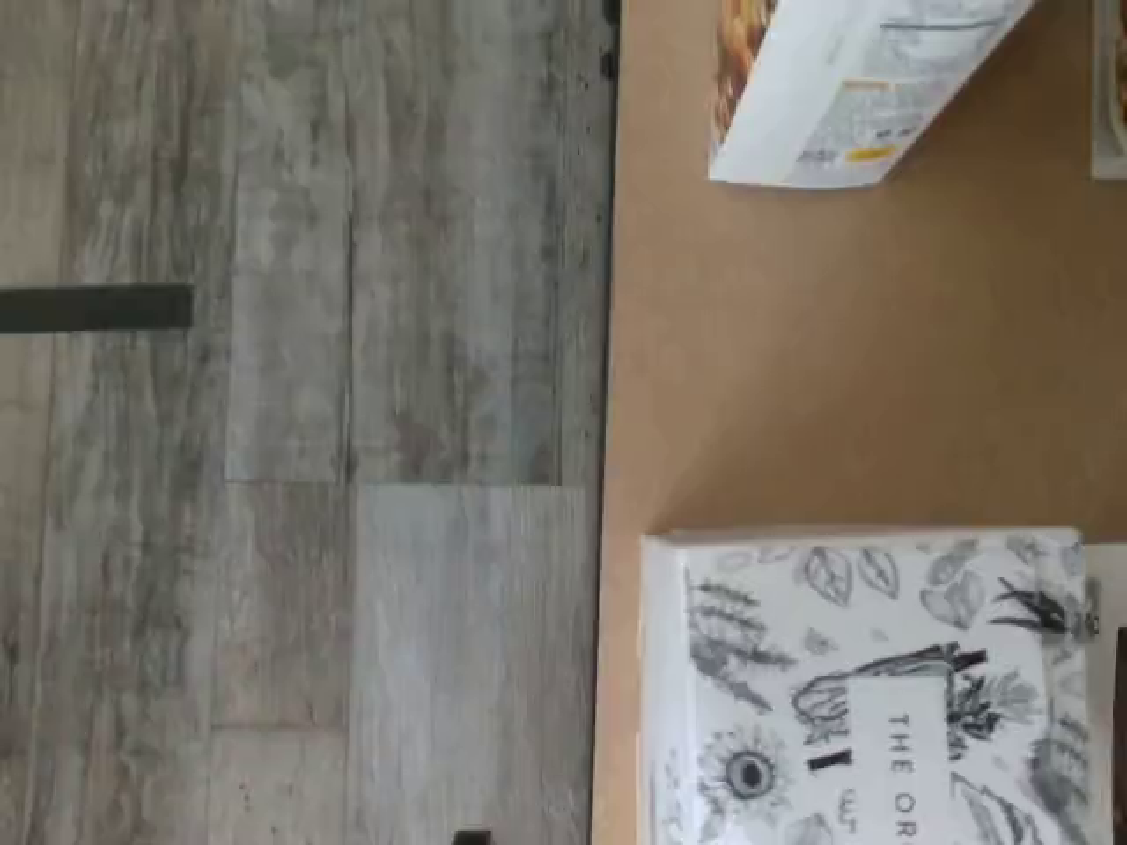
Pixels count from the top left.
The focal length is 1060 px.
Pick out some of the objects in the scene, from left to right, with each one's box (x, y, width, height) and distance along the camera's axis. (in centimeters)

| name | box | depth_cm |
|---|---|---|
| white food box | [639, 530, 456, 315] | 16.4 |
| white food box | [710, 0, 324, 188] | 27.9 |

